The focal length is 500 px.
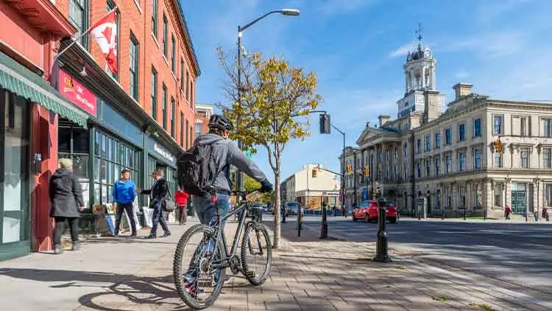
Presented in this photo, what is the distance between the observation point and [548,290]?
6.41m

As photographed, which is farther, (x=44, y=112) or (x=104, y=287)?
(x=44, y=112)

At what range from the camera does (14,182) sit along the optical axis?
8.29m

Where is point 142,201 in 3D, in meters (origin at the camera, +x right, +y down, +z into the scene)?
(-5.27, 1.82, 19.55)

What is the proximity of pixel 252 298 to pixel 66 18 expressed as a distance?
741 centimetres

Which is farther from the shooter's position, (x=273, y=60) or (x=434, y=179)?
(x=434, y=179)

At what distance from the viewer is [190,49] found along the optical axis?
112 feet

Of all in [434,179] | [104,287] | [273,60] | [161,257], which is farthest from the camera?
[434,179]

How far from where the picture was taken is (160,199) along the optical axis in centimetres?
1309

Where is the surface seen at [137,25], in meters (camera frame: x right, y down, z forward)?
(-4.98, -4.67, 17.78)

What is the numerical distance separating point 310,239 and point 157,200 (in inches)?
178

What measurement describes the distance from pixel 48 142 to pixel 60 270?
3.19 metres

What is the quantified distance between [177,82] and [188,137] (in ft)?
25.9

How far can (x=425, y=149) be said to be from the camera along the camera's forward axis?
7312 centimetres

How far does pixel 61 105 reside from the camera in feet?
27.9

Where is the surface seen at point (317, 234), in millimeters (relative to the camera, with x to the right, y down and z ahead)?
(1450, 2760, 17266)

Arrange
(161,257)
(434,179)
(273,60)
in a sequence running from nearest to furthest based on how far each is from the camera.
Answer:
(161,257) < (273,60) < (434,179)

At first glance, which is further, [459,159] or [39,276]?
[459,159]

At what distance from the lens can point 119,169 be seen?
16172 mm

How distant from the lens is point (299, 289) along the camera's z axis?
5.86 metres

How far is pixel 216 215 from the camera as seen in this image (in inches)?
205

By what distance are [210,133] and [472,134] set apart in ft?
191

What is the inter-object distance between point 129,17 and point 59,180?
9.16 m
